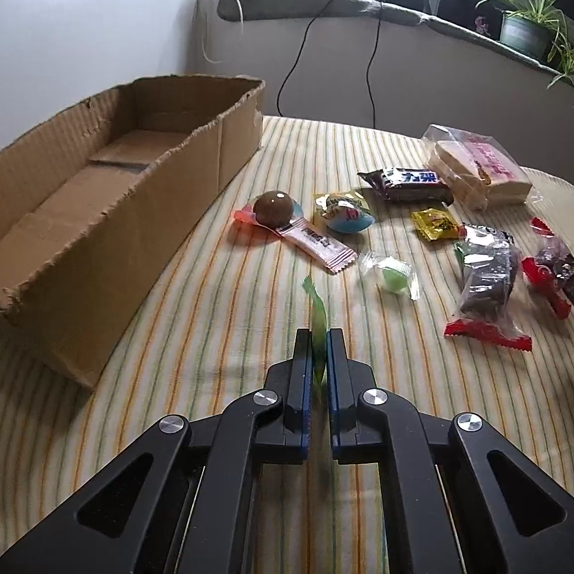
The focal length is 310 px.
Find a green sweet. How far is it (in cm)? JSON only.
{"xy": [391, 277], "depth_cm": 16.2}
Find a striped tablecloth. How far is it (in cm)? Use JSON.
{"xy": [206, 316], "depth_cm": 13.6}
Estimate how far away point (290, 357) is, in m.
0.127
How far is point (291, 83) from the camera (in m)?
0.552
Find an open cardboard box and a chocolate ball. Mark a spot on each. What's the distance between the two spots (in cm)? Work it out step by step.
Open cardboard box: pixel (77, 208), depth ≈ 17.2 cm
Chocolate ball: pixel (275, 210), depth ≈ 18.8 cm
Difference in the image plane ≈ 15.2 cm
Depth difference = 18.8 - 17.2 = 1.6 cm
Straight-line distance = √(difference in the image plane² + depth difference²) = √(15.2² + 1.6²) = 15.3 cm
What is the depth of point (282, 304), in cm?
14.8
